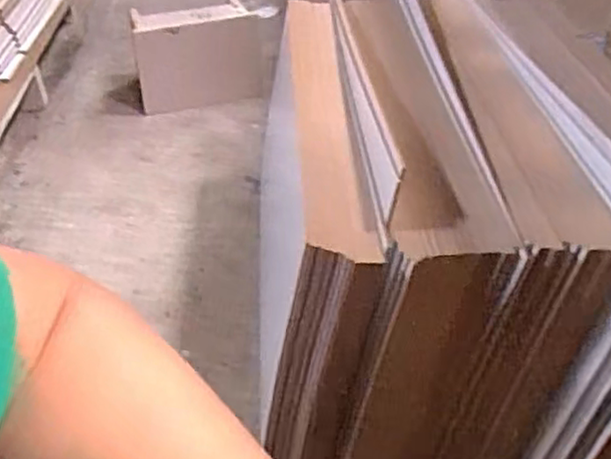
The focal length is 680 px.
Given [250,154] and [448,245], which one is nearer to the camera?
[448,245]

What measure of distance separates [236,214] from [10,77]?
57.6cm

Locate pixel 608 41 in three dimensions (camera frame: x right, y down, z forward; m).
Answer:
(0.356, -0.223, 0.821)

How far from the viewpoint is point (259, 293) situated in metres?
1.01

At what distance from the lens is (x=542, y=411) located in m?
0.69

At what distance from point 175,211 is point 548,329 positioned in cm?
69.1

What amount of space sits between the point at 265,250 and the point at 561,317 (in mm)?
537

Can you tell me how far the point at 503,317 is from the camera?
0.64m

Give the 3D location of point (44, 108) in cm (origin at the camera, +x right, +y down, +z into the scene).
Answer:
(-57.6, -26.7, 145.6)

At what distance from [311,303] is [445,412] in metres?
0.22

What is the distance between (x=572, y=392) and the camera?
0.67 metres

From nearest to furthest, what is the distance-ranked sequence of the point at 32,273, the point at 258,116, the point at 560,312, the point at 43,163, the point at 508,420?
the point at 32,273, the point at 560,312, the point at 508,420, the point at 43,163, the point at 258,116

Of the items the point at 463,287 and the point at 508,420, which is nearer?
the point at 463,287

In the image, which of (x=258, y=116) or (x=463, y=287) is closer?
(x=463, y=287)

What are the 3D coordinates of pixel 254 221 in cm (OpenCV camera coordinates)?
(-8.6, -1.5, 113.7)

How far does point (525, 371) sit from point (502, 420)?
2.92 inches

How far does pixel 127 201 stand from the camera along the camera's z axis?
3.952 ft

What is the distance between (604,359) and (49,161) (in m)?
1.07

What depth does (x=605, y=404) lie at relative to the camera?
665mm

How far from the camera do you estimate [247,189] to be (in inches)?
47.90

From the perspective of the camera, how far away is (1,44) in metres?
1.37

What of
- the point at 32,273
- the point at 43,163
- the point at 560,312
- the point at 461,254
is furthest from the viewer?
the point at 43,163

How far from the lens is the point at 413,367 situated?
70.9 centimetres
